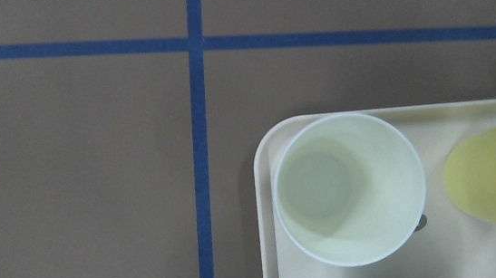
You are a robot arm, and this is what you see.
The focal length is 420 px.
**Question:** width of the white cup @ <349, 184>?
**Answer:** ~8.7 centimeters

